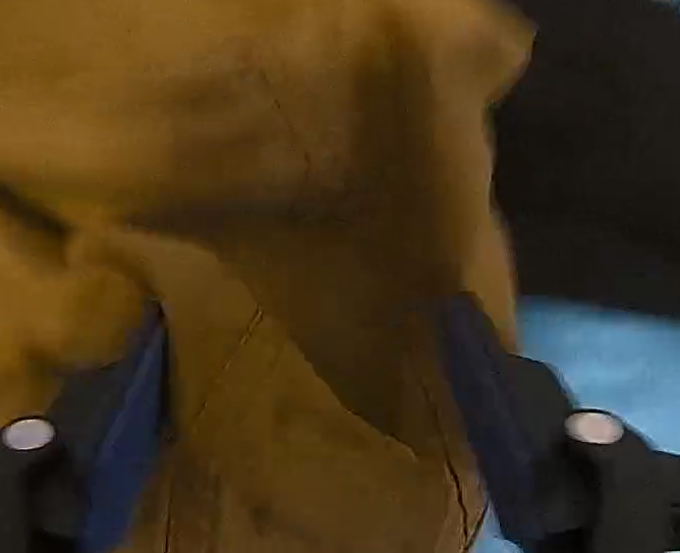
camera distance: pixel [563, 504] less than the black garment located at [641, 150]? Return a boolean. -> True
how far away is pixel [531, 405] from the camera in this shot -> Approx. 8.9 centimetres
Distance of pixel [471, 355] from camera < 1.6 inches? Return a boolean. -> False
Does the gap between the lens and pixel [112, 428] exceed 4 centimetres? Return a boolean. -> True
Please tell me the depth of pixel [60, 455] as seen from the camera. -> Approx. 7.6 centimetres
